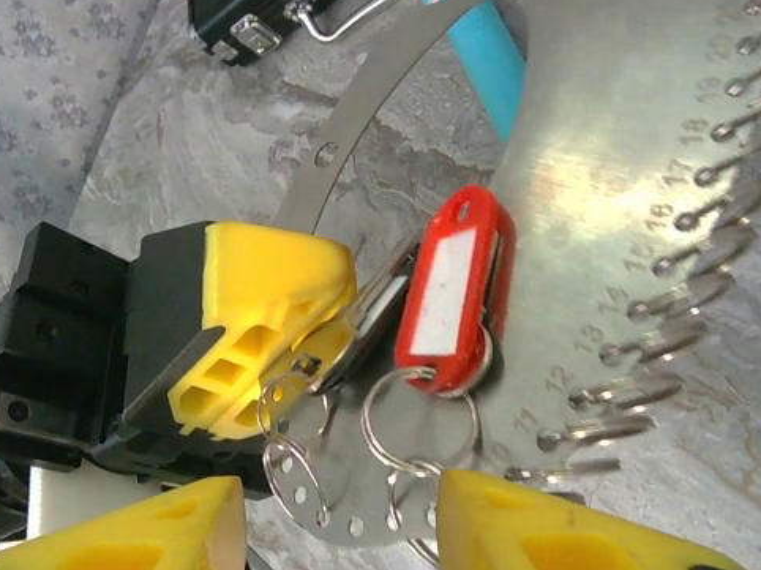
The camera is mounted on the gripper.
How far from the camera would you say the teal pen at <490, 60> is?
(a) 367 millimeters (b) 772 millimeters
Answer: a
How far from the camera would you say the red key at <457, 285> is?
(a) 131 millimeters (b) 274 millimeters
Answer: a
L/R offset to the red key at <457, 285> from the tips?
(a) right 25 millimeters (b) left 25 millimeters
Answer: a
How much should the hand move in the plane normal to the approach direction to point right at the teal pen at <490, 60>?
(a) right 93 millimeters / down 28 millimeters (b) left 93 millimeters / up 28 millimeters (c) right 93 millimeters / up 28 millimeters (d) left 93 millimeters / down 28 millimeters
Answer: c
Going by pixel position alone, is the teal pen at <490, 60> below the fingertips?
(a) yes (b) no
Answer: b
